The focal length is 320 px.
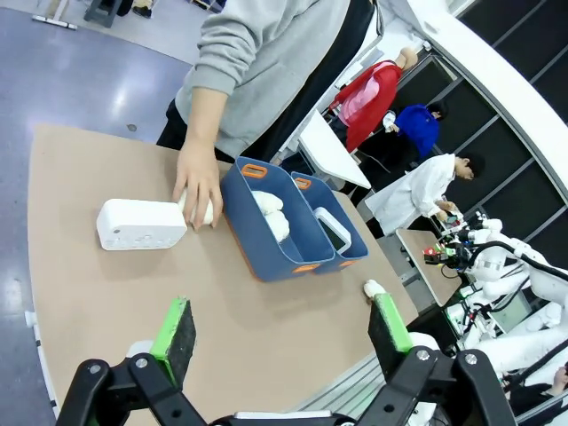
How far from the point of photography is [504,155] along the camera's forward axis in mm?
3954

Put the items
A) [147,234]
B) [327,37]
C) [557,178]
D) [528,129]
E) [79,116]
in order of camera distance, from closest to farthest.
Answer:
[147,234]
[327,37]
[79,116]
[557,178]
[528,129]

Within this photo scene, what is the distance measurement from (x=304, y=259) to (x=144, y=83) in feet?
7.39

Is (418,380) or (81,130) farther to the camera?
(81,130)

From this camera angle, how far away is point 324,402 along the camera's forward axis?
21.54 inches

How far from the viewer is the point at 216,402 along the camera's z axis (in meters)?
0.41

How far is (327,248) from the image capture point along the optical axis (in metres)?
0.75

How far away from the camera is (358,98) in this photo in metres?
2.42

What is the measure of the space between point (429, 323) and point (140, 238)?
2069 mm

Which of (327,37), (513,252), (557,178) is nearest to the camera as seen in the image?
(327,37)

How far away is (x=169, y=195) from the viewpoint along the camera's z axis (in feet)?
2.00

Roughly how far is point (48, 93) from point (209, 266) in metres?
1.84

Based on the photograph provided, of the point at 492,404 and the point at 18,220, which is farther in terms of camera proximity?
the point at 18,220

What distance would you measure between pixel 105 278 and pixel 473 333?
2.33m

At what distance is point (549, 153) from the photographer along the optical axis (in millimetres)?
3286

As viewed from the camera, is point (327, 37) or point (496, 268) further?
point (496, 268)

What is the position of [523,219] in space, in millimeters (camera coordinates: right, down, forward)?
(3437, 26, 3722)

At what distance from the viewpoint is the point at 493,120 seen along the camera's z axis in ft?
13.24

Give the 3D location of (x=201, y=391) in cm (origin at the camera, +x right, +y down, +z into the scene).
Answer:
(-11.8, 24.9, 40.5)

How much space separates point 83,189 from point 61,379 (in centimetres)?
30.8

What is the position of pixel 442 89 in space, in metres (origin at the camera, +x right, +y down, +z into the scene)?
(2.658, -2.153, 4.643)

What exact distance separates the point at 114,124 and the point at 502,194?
484.2cm

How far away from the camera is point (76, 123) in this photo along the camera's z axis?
5.201 ft
